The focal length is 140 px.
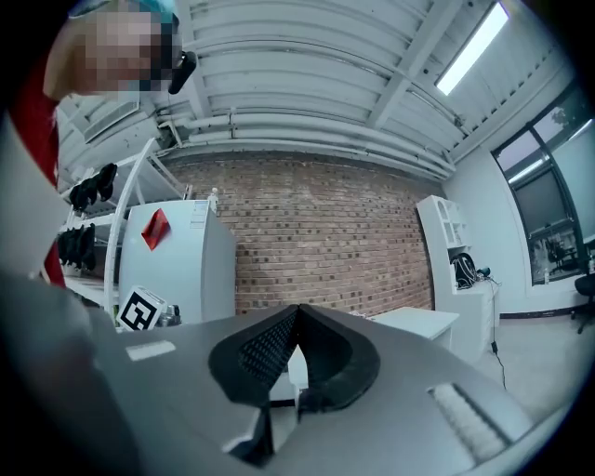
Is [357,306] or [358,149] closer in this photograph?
[357,306]

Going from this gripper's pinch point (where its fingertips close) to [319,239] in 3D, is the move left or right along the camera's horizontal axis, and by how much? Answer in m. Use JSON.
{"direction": "right", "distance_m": 0.177}

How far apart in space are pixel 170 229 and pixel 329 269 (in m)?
1.108

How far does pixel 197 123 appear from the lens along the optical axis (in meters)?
0.912

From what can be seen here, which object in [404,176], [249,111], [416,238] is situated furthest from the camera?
[404,176]

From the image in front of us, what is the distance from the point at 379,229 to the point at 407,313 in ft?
2.811

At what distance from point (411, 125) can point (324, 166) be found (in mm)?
1422

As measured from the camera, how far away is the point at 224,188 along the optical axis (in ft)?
4.025

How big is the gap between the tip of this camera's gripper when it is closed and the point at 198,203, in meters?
0.649

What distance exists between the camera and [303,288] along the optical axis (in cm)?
108.3

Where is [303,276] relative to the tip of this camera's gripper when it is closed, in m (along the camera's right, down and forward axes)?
(0.035, 0.287, 1.005)

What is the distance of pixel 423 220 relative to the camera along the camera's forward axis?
1383 mm

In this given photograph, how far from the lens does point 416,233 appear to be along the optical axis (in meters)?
1.424

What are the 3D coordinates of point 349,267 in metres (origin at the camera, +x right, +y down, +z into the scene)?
(0.437, 0.289, 1.190)

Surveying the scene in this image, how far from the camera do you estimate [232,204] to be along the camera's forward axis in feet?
3.914

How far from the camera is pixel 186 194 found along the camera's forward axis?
1053mm

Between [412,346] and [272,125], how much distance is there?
1.656m

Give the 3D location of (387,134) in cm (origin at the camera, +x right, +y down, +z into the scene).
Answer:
(95.9, -110.9, 119.4)

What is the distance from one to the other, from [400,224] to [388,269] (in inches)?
22.49

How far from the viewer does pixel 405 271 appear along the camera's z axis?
126.1 centimetres

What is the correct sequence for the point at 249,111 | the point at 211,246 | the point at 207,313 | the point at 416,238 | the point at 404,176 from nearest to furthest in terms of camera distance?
the point at 207,313 < the point at 211,246 < the point at 249,111 < the point at 416,238 < the point at 404,176

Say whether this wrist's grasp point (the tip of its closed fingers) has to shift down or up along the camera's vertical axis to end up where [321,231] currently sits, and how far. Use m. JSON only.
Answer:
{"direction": "up", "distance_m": 0.088}

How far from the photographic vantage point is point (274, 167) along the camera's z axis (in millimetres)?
1371

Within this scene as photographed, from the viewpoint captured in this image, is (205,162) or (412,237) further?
(412,237)

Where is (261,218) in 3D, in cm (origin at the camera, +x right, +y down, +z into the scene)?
(-33.6, -14.0, 119.4)

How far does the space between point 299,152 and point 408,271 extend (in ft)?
5.931

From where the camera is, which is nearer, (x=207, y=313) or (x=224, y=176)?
(x=207, y=313)
